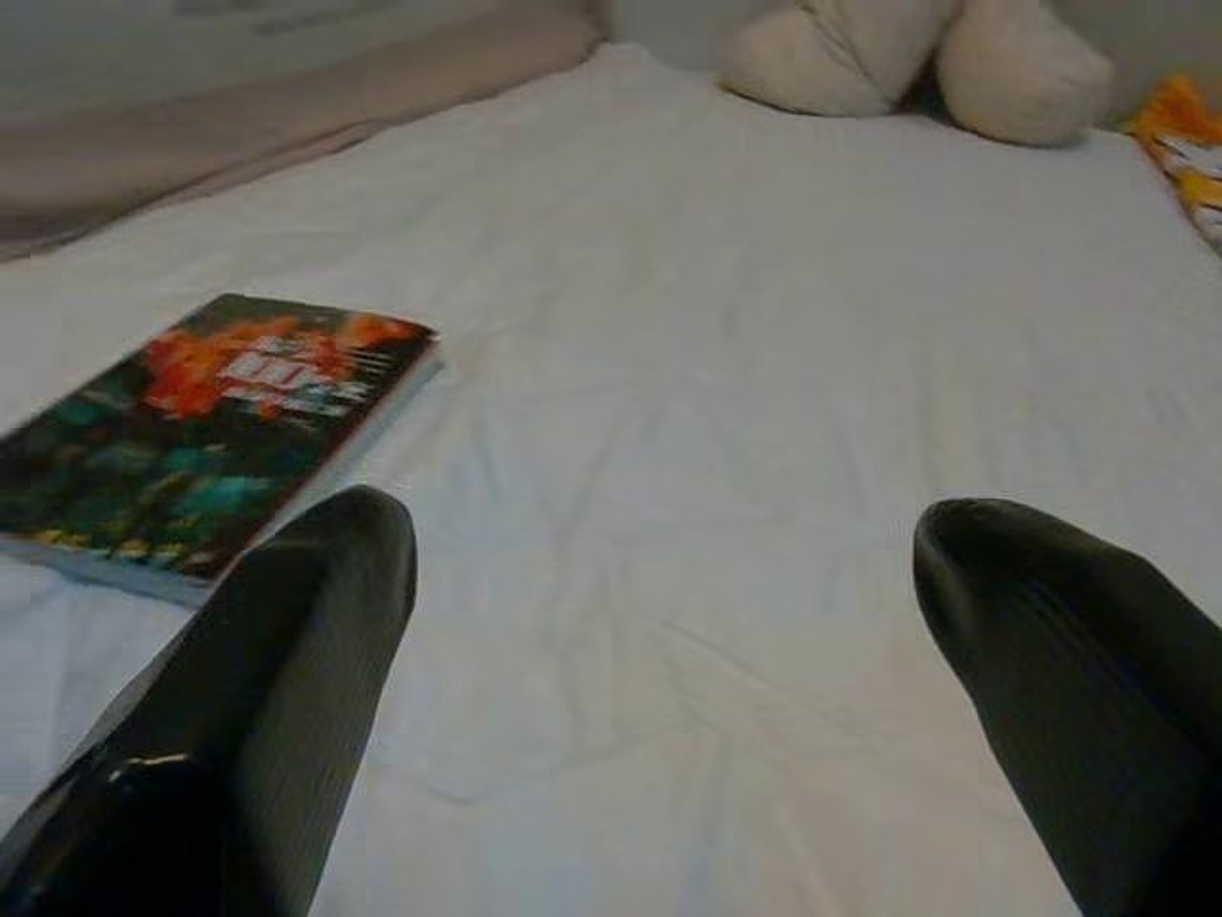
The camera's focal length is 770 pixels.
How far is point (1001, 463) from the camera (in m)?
0.42
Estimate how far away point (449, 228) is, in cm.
61.0
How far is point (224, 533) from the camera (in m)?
0.31
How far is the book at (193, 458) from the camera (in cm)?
37.5
